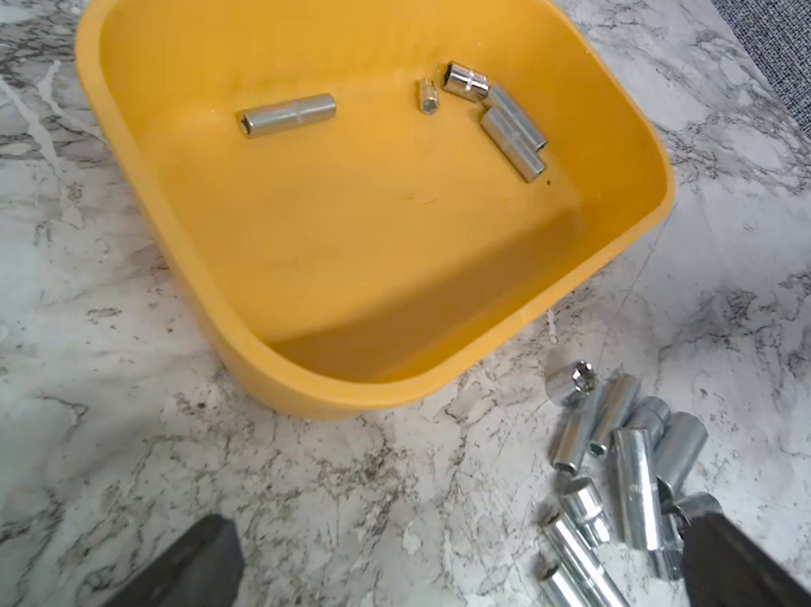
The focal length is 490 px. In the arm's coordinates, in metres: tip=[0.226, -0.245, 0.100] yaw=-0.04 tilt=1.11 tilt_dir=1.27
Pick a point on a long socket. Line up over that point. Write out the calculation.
Long socket: at (606, 598)
Going straight down, the gripper lands at: (329, 559)
Gap right in the picture: about 0.109 m
Gap up in the picture: about -0.011 m
Picture right, in the arm's axes = (cos(yaw), sin(yaw)) = (cos(-0.04), sin(-0.04)) = (0.999, -0.040)
Picture up, in the arm's axes = (-sin(yaw), cos(yaw)) = (0.040, 0.999)
Move = gap right * picture right + gap up * picture up = 0.109 * (0.999, -0.040) + (-0.011) * (0.040, 0.999) = (0.108, -0.015) m
New position = tip + move = (0.226, -0.245) + (0.108, -0.015) = (0.334, -0.260) m
Distance to move = sqrt(0.108^2 + (-0.015)^2) = 0.109 m
Lined up to begin with (within 0.02 m)? 0.109 >= 0.02, so no
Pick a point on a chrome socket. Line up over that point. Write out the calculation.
Chrome socket: at (279, 117)
Going straight down, the gripper lands at: (329, 559)
Gap right in the picture: about -0.047 m
Gap up in the picture: about 0.158 m
Picture right, in the arm's axes = (cos(yaw), sin(yaw)) = (cos(-0.04), sin(-0.04)) = (0.999, -0.040)
Picture up, in the arm's axes = (-sin(yaw), cos(yaw)) = (0.040, 0.999)
Move = gap right * picture right + gap up * picture up = -0.047 * (0.999, -0.040) + 0.158 * (0.040, 0.999) = (-0.041, 0.160) m
New position = tip + move = (0.226, -0.245) + (-0.041, 0.160) = (0.185, -0.085) m
Distance to move = sqrt((-0.041)^2 + 0.160^2) = 0.165 m
Lined up to begin with (within 0.02 m)? 0.165 >= 0.02, so no
